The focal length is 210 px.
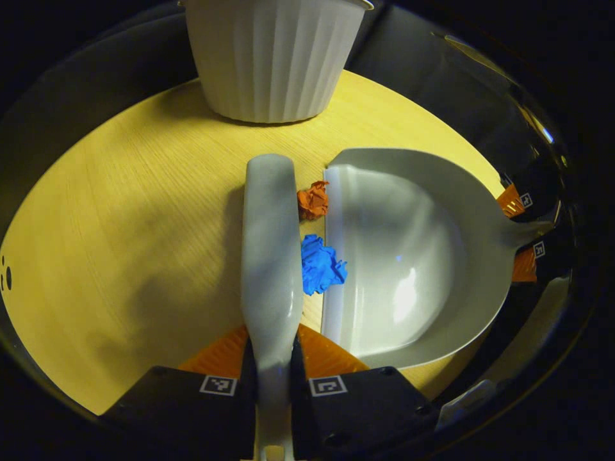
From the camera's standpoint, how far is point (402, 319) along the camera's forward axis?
0.620ft

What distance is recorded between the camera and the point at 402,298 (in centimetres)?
19.7

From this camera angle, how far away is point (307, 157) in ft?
0.766

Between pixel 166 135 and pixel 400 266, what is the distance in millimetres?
355

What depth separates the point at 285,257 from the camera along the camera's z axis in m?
0.115

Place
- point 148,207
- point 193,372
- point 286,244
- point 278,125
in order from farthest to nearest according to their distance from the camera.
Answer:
point 278,125, point 148,207, point 286,244, point 193,372

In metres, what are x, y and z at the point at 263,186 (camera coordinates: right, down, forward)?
(-0.028, -0.033, 0.128)

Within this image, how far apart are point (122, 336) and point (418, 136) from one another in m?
0.557

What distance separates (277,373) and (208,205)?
0.586ft

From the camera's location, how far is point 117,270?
14.1cm

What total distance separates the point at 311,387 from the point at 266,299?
0.193 feet

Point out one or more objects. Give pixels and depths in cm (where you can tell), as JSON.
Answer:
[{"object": "dustpan", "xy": [405, 256], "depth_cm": 21.4}, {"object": "table", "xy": [116, 256], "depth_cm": 14.5}, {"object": "crumpled orange scrap", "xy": [314, 200]}, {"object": "small grey broom", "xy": [270, 256], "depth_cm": 11.4}, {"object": "white ribbed garbage bin", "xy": [273, 57]}]

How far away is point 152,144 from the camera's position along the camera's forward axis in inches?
7.85

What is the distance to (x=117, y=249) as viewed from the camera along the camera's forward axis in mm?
147

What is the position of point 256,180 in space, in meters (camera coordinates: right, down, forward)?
(-0.033, -0.038, 0.129)

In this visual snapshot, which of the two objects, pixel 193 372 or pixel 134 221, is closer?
pixel 193 372

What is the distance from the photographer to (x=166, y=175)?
0.191m
